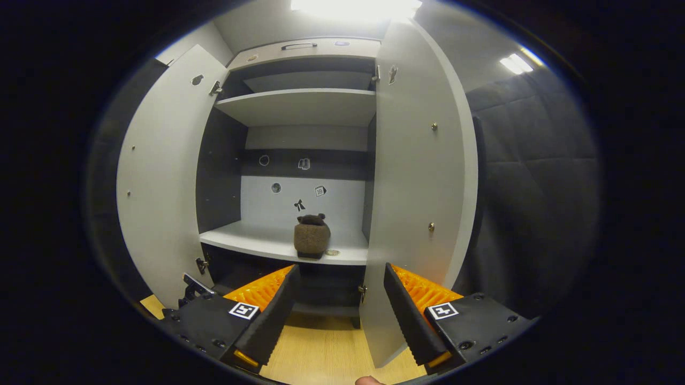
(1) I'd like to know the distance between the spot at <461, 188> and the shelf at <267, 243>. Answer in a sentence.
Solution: It comes to 0.426 meters.
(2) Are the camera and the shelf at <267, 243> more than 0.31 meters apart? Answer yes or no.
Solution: Yes
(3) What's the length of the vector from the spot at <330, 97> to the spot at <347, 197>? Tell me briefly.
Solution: approx 0.381 meters
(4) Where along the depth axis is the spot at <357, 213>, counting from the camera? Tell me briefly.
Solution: About 0.618 meters from the camera.
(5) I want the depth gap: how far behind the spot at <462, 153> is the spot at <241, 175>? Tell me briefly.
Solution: Roughly 0.488 meters farther from the camera.
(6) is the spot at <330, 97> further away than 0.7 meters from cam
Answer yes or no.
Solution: No
